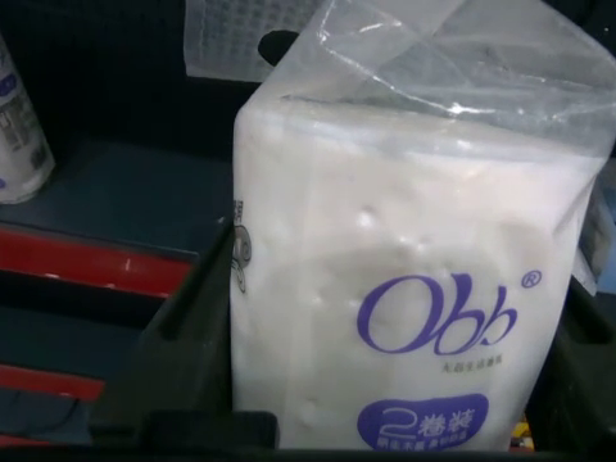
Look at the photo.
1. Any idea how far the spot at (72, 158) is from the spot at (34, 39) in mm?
roughly 163 mm
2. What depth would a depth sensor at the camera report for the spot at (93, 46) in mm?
roughly 495 mm
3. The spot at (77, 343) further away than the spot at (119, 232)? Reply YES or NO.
YES
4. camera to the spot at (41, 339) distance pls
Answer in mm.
roughly 721 mm
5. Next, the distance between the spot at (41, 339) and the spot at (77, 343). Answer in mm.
roughly 57 mm
